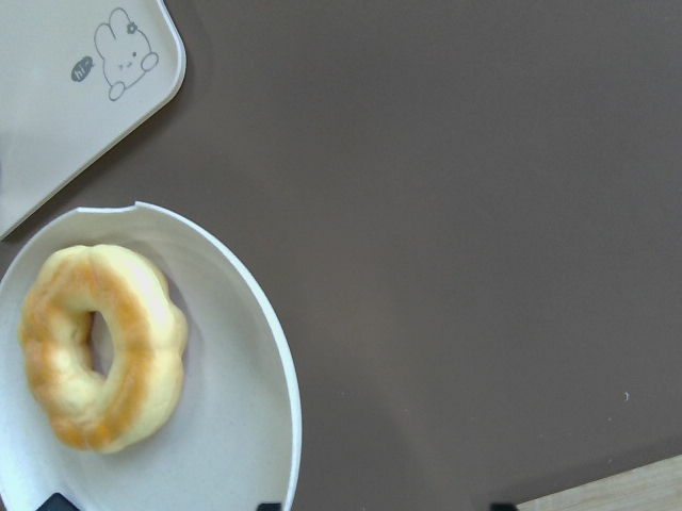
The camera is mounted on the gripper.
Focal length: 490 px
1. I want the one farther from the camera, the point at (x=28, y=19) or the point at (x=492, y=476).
the point at (x=28, y=19)
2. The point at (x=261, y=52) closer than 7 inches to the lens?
nope
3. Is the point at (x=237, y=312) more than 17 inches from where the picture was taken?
nope
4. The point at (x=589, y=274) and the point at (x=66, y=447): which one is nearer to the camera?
the point at (x=66, y=447)
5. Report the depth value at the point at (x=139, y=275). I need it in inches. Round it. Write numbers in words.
nine inches
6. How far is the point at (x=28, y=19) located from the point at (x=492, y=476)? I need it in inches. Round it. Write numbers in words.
twenty-one inches
